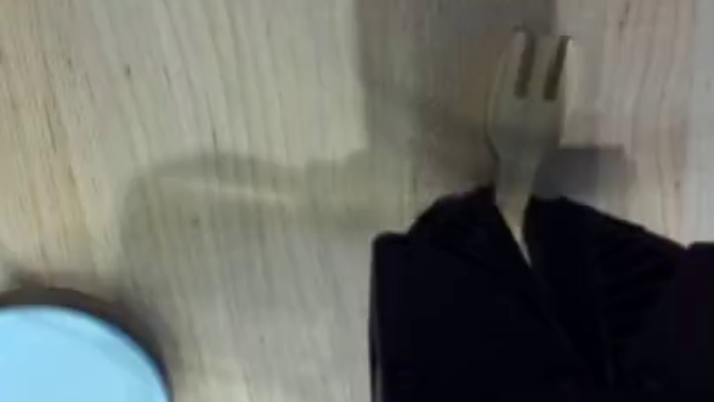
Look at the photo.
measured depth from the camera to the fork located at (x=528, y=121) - 19.7 centimetres
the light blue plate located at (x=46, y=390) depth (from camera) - 22.7 centimetres
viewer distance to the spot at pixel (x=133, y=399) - 22.8 centimetres
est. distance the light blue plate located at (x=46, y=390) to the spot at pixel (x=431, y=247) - 15.0 centimetres
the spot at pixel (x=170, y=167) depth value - 20.2 centimetres
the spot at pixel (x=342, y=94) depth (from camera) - 19.5 centimetres
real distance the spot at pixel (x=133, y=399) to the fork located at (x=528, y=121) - 16.3 centimetres
